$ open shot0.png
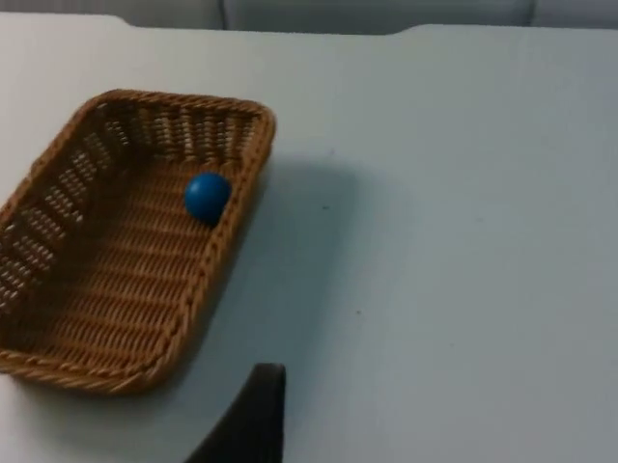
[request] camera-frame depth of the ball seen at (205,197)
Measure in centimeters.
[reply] 50.9
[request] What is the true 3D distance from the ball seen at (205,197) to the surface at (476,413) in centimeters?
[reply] 27.7
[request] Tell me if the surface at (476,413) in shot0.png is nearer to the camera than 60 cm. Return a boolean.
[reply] true
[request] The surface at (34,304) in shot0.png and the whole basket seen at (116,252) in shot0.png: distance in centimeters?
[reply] 7.8
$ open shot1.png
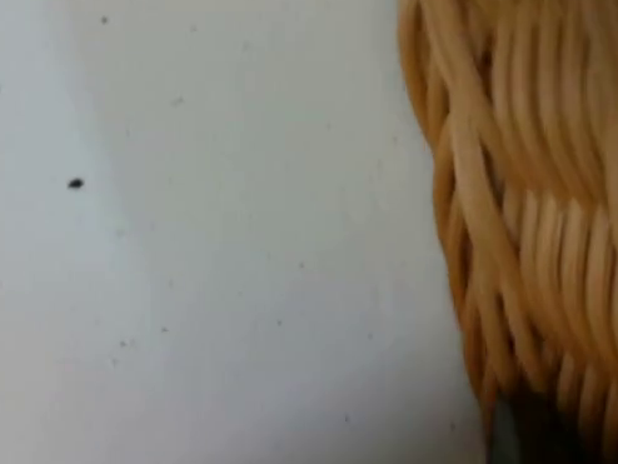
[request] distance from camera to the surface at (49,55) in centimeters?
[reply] 10.4
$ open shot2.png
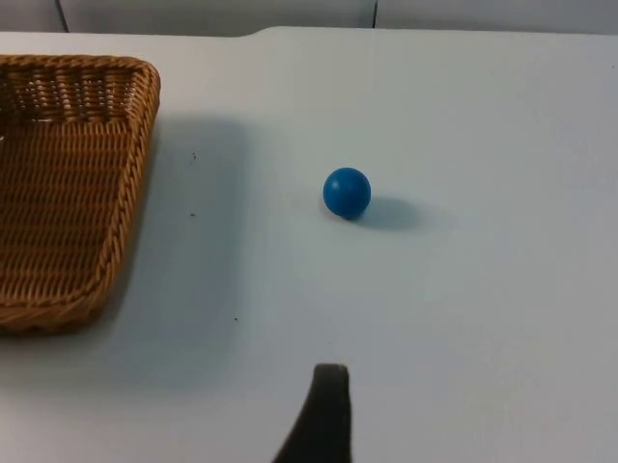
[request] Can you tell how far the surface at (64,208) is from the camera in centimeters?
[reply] 52.2
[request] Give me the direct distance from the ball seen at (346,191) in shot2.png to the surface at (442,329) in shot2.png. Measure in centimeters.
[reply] 14.0
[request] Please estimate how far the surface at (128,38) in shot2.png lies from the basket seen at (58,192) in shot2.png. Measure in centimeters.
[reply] 28.4
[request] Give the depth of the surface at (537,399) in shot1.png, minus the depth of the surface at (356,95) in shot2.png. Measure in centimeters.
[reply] -55.0
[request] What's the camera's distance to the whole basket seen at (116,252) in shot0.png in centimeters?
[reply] 52.5
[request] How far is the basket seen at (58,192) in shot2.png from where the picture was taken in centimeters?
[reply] 53.4
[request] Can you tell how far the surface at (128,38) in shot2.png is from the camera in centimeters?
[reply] 72.7
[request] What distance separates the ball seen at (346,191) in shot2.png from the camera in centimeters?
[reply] 50.2
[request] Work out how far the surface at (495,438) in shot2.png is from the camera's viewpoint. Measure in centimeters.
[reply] 40.2
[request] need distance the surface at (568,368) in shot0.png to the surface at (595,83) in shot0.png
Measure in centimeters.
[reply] 36.4
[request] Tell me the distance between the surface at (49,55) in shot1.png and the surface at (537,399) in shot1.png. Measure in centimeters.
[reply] 8.3
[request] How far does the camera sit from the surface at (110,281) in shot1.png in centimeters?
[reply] 11.1
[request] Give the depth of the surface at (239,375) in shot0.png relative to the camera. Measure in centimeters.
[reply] 44.3
